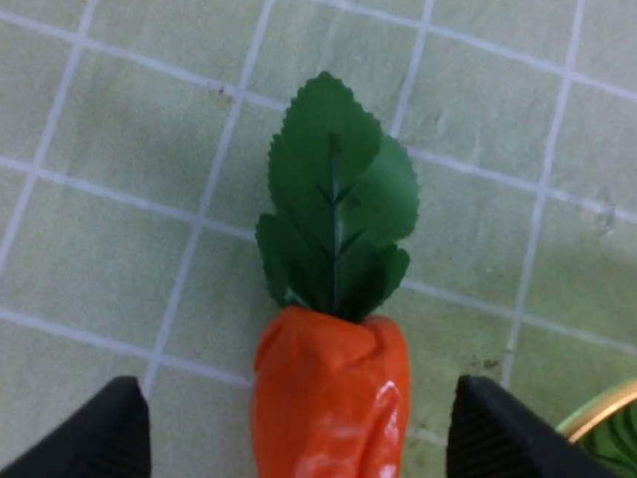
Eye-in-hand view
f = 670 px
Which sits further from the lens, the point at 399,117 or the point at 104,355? the point at 399,117
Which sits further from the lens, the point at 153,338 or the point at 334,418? the point at 153,338
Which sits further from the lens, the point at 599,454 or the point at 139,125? the point at 139,125
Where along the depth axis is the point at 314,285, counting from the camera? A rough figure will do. 161mm
